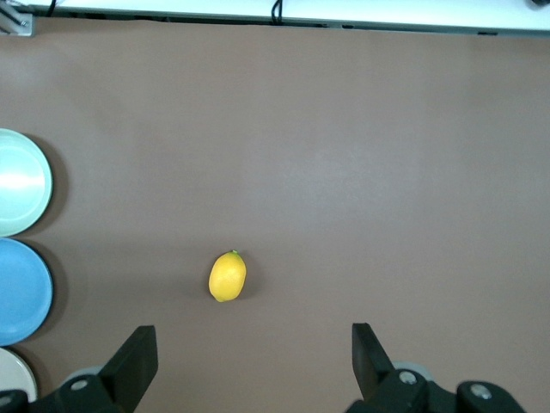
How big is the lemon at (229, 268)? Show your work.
True size ≈ 9.1 cm
Opposite edges: (221, 301), (234, 250)
Size in the image = √((234 − 221)² + (301 − 250)²) = 53 px
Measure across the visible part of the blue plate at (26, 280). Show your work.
True size ≈ 16.6 cm
Opposite edges: (26, 246), (26, 337)
Size in the image = 337 − 246 = 91 px
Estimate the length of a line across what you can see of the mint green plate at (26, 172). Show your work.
True size ≈ 17.1 cm
Opposite edges: (26, 137), (26, 228)
Size in the image = 228 − 137 = 91 px
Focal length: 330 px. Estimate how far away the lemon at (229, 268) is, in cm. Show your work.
Depth = focal length × true size ÷ size in the image = 330 × 9.1 ÷ 53 = 56.7 cm
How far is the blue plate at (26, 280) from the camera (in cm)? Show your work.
Depth = focal length × true size ÷ size in the image = 330 × 16.6 ÷ 91 = 60.2 cm
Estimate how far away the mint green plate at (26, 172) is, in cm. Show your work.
Depth = focal length × true size ÷ size in the image = 330 × 17.1 ÷ 91 = 62.0 cm
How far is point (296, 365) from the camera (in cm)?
63.1
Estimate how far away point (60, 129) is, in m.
0.634
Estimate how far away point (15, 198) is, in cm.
62.4
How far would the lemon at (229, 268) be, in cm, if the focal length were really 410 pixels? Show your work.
Depth = focal length × true size ÷ size in the image = 410 × 9.1 ÷ 53 = 70.4 cm
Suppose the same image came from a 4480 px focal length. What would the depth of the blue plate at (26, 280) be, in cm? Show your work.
Depth = focal length × true size ÷ size in the image = 4480 × 16.6 ÷ 91 = 817.2 cm
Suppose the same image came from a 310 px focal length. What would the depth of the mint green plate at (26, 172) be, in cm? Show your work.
Depth = focal length × true size ÷ size in the image = 310 × 17.1 ÷ 91 = 58.3 cm
